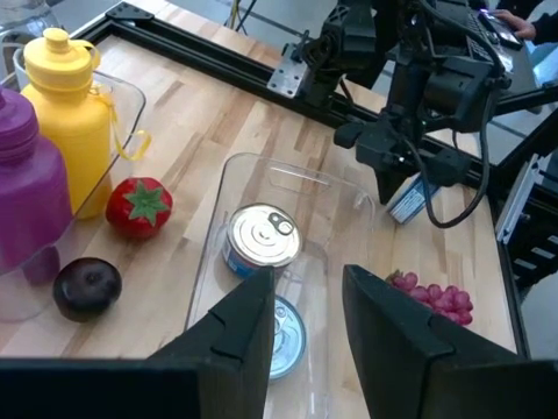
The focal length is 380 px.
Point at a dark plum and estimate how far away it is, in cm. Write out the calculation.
Pixel: (88, 289)
Edge pixels: (73, 260), (100, 314)
Span in pixels = √((100 − 73)² + (314 − 260)²) = 60 px
Real span ≈ 5.4 cm
Depth = focal length × real span ÷ span in pixels = 380 × 5.4 ÷ 60 = 34.2 cm
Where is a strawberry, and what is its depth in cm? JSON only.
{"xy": [141, 206], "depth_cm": 38.2}
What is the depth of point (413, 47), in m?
0.451
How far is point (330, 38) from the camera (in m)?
0.554
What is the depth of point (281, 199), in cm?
52.4
